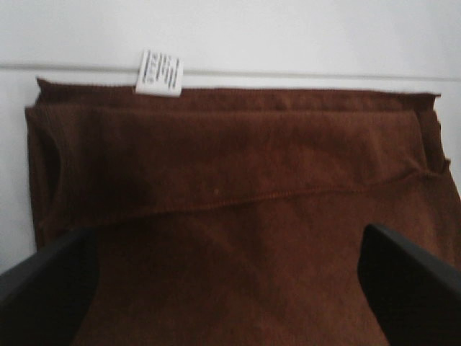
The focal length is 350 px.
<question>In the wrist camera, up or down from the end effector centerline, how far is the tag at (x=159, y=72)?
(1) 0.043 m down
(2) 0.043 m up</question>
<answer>(2) 0.043 m up</answer>
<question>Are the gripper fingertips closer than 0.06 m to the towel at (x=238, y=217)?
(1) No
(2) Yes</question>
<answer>(1) No</answer>
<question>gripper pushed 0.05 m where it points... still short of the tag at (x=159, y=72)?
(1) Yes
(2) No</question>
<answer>(1) Yes</answer>
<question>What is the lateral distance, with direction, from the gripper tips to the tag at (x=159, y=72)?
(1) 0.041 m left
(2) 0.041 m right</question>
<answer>(1) 0.041 m left</answer>
